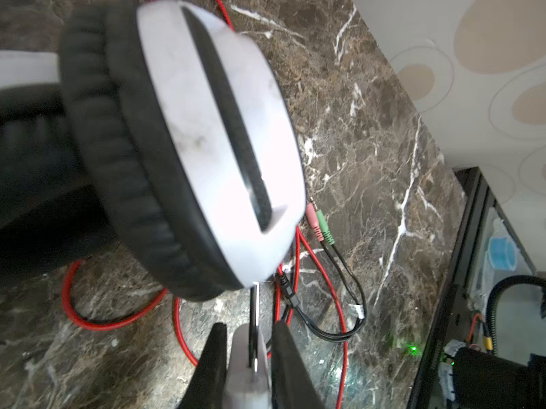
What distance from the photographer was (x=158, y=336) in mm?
143

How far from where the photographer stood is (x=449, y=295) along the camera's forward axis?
0.333m

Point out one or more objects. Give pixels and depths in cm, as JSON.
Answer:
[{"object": "dark brown marble worktop", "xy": [366, 141], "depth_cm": 28.8}]

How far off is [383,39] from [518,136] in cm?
24.4

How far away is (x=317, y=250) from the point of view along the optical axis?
0.226m

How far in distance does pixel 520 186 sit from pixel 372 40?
351 millimetres

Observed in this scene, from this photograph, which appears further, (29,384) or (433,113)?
(433,113)

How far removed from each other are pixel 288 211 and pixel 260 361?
4.5 cm

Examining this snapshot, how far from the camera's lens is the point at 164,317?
0.482ft

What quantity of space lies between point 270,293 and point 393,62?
407mm

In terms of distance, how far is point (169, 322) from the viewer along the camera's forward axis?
0.148 metres

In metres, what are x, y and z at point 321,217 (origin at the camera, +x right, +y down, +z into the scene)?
(0.044, 0.011, 0.224)

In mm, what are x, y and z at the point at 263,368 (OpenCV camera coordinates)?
(-3, 46, 68)

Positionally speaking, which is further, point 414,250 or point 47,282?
point 414,250

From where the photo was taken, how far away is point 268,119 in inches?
2.37

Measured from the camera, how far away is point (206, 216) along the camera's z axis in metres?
0.049

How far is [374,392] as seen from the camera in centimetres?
24.3

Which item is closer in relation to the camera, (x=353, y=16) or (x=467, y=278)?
(x=353, y=16)
